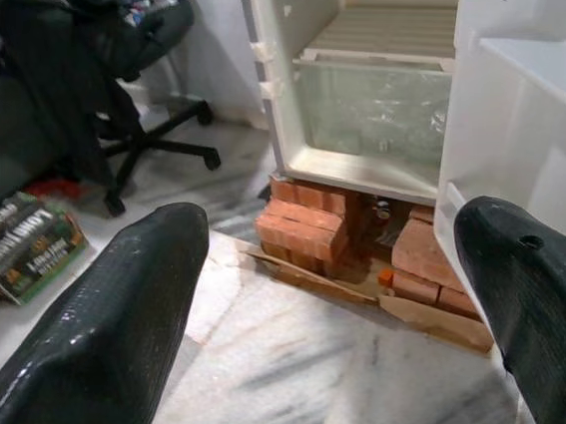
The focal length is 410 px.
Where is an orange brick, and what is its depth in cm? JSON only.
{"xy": [415, 288], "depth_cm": 83.4}
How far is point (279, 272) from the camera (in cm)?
102.1
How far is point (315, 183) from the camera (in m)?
0.979
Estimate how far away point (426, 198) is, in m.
0.838
